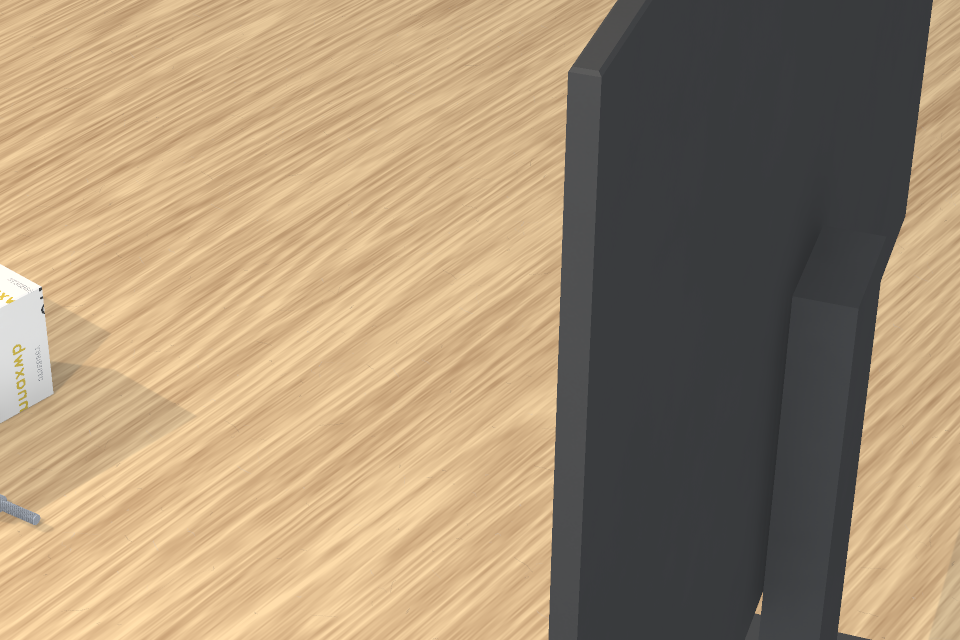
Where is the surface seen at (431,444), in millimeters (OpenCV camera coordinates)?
(-26, 67, 1268)

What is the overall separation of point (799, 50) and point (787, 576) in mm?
248

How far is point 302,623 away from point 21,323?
0.814ft

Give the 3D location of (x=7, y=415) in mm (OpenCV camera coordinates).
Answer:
(-259, 52, 1281)

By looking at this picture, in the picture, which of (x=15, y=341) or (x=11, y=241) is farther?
(x=11, y=241)

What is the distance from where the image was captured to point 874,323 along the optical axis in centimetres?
93.1

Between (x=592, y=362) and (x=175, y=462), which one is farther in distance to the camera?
(x=175, y=462)

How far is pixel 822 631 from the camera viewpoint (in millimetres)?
962

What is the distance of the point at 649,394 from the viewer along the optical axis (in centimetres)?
65.7

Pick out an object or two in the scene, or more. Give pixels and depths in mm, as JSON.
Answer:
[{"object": "bolt", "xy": [18, 511], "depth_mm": 1204}]

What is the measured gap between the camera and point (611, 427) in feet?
2.023

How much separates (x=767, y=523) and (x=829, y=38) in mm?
204

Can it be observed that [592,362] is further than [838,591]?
No

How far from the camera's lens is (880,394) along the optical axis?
131.2cm

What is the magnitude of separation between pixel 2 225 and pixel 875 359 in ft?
1.779

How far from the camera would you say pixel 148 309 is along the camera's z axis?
137.8cm

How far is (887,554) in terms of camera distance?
119.3 centimetres

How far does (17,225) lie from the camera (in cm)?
145.6
